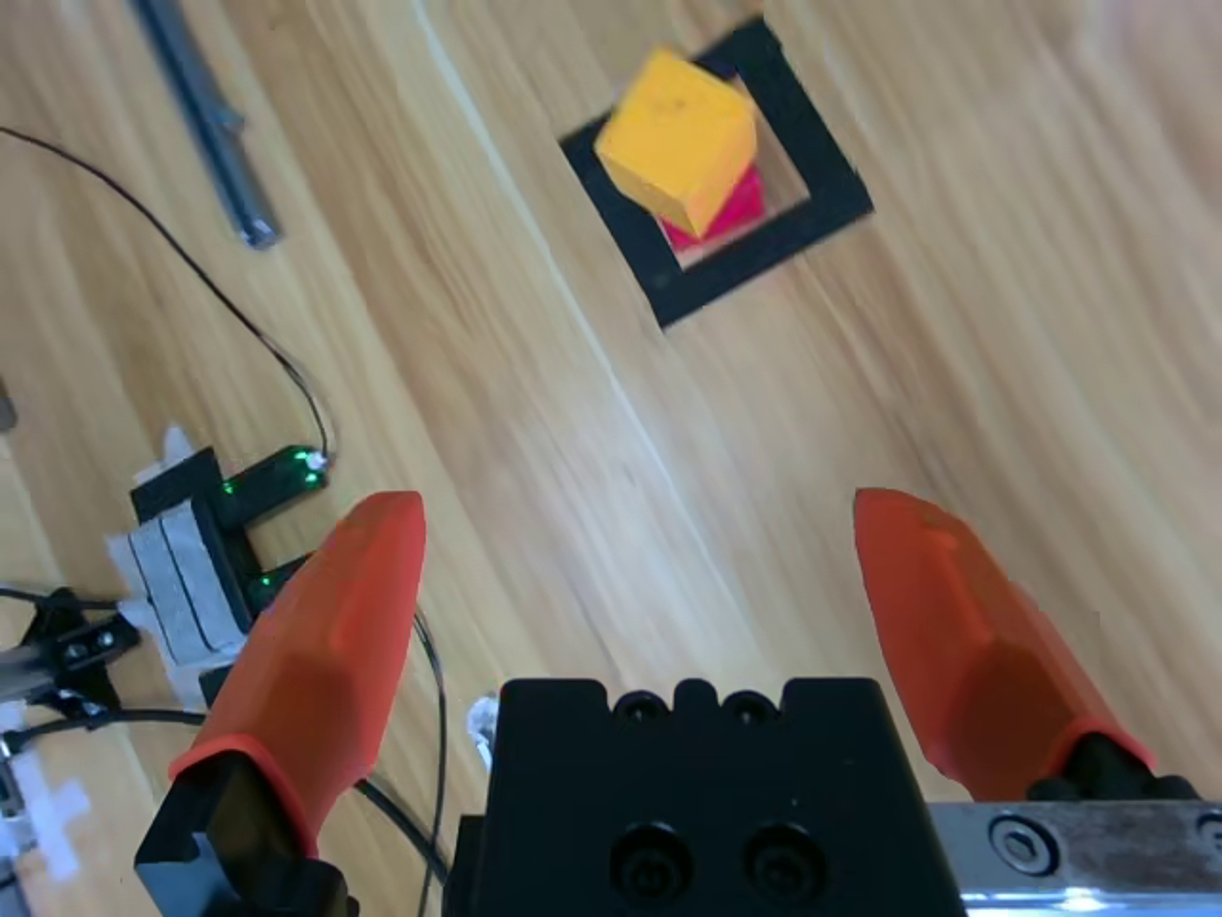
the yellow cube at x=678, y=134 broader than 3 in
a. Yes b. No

b

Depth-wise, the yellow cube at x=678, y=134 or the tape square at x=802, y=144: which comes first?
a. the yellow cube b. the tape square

a

